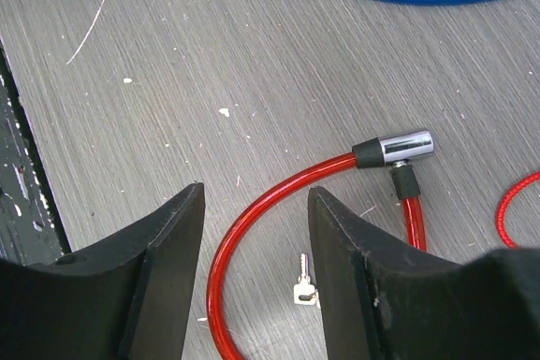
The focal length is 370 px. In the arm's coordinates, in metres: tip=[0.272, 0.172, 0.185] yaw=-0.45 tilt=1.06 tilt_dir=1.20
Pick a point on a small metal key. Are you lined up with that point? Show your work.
Small metal key: at (304, 292)
Where the gripper would land if lowered vertically: (286, 204)
Error right in the picture ≈ 0.015 m
Error up in the picture ≈ -0.072 m
Picture right, in the arm's axes = (cos(yaw), sin(yaw)) = (cos(-0.45), sin(-0.45)) = (0.900, -0.435)
Picture up, in the arm's axes = (-sin(yaw), cos(yaw)) = (0.435, 0.900)
Move = error right × picture right + error up × picture up = 0.015 × (0.900, -0.435) + (-0.072) × (0.435, 0.900) = (-0.018, -0.071) m
Target = tip + move = (0.272, 0.172) + (-0.018, -0.071) = (0.254, 0.101) m
Distance to move = √((-0.018)² + (-0.071)²) = 0.073 m
Lined up (within 0.02 m)? 0.073 ≥ 0.02, so no
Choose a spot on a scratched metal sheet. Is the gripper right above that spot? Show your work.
Scratched metal sheet: at (316, 69)
Where the gripper would land if lowered vertically: (286, 204)
Error right in the picture ≈ 0.029 m
Error up in the picture ≈ 0.119 m
Picture right, in the arm's axes = (cos(yaw), sin(yaw)) = (cos(-0.45), sin(-0.45)) = (0.900, -0.435)
Picture up, in the arm's axes = (-sin(yaw), cos(yaw)) = (0.435, 0.900)
Move = error right × picture right + error up × picture up = 0.029 × (0.900, -0.435) + 0.119 × (0.435, 0.900) = (0.078, 0.094) m
Target = tip + move = (0.272, 0.172) + (0.078, 0.094) = (0.350, 0.266) m
Distance to move = √(0.078² + 0.094²) = 0.122 m
Lined up (within 0.02 m)? 0.122 ≥ 0.02, so no
